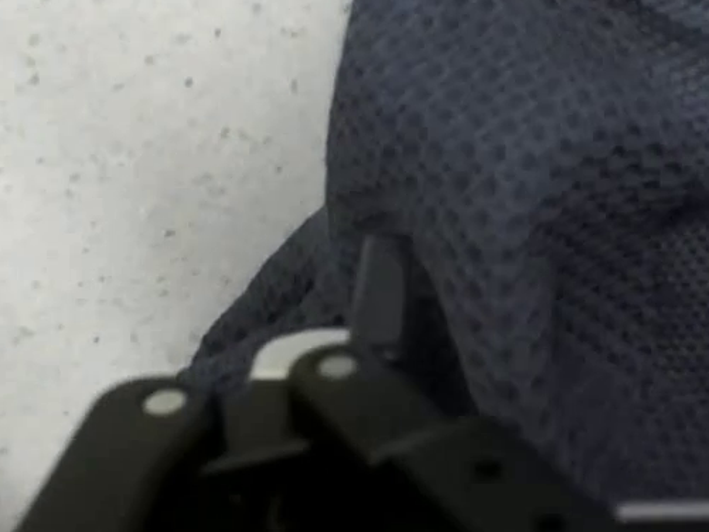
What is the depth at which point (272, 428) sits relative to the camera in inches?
4.62

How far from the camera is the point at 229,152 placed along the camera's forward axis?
0.872ft

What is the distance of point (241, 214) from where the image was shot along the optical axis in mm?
275

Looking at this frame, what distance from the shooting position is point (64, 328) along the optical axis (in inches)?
11.80

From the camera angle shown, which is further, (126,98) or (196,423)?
(126,98)

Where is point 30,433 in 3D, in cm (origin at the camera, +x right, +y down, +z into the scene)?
(-9.4, 4.8, 32.0)

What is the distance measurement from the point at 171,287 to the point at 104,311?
2.1cm

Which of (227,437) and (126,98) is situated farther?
(126,98)

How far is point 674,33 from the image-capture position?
18.9 centimetres

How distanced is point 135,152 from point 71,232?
3.1 cm

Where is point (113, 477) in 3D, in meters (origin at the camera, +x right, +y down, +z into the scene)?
(-0.023, 0.020, 0.104)

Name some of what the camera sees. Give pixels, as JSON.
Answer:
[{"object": "cloth", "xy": [589, 79]}]

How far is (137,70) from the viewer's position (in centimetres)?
25.7

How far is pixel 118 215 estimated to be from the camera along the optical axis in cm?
27.9

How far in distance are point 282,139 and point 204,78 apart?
2.4cm

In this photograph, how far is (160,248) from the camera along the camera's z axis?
0.930 feet
